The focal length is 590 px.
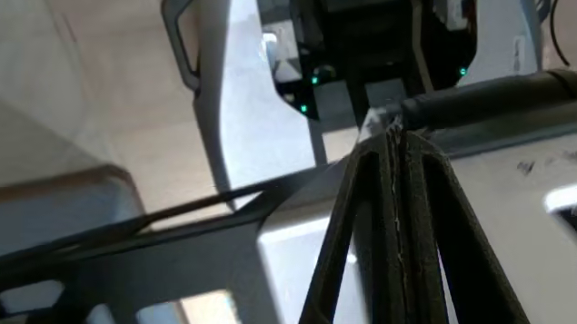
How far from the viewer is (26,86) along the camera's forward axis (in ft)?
3.900

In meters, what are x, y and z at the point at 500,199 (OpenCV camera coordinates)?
(0.108, 0.019, 0.294)

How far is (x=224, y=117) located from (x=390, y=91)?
0.879 feet

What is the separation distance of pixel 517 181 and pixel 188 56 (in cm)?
73.4

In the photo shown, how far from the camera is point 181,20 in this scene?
0.935 metres

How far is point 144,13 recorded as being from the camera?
112.7 cm

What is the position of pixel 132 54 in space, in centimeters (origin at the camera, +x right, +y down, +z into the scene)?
(-29.9, -20.5, 116.9)

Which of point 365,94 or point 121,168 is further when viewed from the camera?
point 121,168

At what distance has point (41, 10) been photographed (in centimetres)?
111.2

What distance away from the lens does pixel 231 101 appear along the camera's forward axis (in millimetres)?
934

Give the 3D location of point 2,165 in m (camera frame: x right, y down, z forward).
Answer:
(-0.594, 0.009, 1.283)

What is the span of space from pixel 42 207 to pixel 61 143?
0.448ft

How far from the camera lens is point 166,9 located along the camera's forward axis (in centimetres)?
88.2

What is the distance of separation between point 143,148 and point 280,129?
43.5 centimetres

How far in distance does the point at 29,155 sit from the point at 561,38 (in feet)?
3.799

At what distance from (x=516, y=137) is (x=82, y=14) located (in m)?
0.967

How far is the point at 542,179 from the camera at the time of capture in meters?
0.303

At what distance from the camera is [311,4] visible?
0.912 metres

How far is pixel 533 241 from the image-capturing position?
0.855 feet

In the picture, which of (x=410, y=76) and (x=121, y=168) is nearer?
(x=410, y=76)
